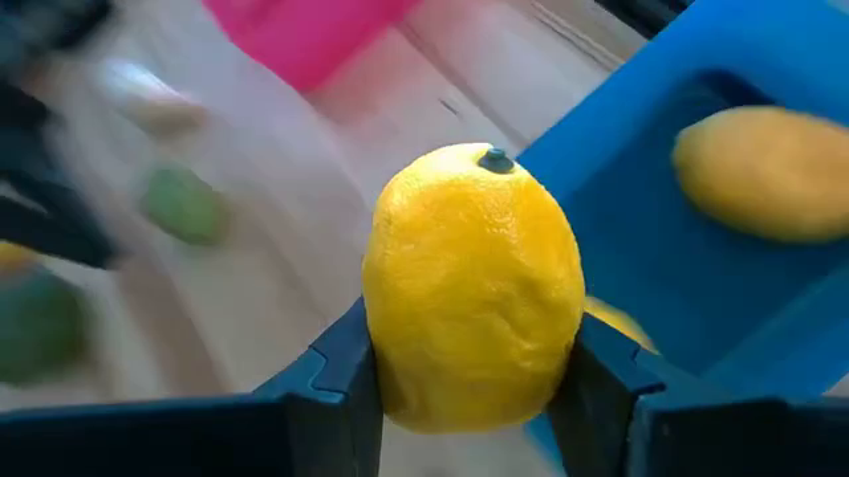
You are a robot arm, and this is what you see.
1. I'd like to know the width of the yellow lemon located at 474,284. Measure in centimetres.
around 4.1 cm
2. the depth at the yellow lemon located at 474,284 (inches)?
around 2.9 in
